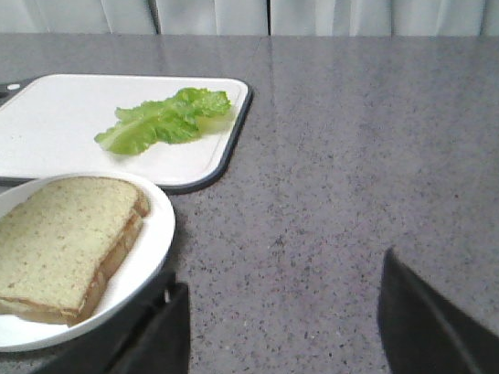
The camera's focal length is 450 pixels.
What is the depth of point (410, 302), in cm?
9.2
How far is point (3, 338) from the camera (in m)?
0.30
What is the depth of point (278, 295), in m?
0.33
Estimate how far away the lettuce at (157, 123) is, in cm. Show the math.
Actual size ≈ 14.9 cm
Edge pixels: (97, 141), (229, 102)
Size in the image = √((229 − 97)² + (141 − 102)²) = 138 px
Depth = focal length × actual size ÷ size in the image = 450 × 14.9 ÷ 138 = 48.6 cm
